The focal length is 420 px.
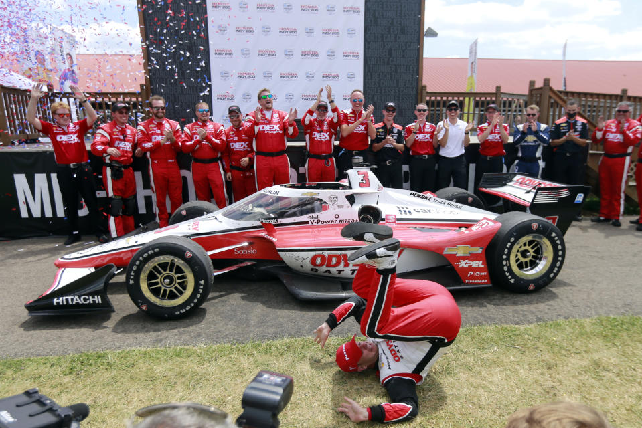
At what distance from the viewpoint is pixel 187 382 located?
300 centimetres

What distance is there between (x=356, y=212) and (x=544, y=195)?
90.9 inches

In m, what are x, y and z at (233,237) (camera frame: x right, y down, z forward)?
(-0.96, 0.26, 4.60)

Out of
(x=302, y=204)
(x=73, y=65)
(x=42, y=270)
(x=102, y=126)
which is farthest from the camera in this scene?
(x=73, y=65)

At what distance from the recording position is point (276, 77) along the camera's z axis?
886 cm

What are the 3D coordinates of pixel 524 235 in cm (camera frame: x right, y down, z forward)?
(211, 23, 436)

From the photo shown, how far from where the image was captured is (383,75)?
902cm

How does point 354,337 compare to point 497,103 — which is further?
point 497,103

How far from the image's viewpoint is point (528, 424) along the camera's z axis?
3.76 ft

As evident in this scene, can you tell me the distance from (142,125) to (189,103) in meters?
2.35

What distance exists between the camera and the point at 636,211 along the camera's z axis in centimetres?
849

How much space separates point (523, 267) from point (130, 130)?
19.5 ft

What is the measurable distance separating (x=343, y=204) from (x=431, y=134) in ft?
10.4

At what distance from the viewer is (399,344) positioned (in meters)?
2.80

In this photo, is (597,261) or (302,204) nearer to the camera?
(302,204)

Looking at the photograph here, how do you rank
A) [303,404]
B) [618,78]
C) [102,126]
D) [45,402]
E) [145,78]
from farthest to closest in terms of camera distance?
1. [618,78]
2. [145,78]
3. [102,126]
4. [303,404]
5. [45,402]

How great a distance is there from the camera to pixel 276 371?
10.2 feet

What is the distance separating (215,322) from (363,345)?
158 centimetres

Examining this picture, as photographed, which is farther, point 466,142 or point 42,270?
point 466,142

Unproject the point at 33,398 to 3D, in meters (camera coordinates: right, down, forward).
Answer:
(-0.90, 0.58, 1.31)

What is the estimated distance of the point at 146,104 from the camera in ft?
28.5

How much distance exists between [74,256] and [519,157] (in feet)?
23.6

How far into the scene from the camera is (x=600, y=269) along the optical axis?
530cm
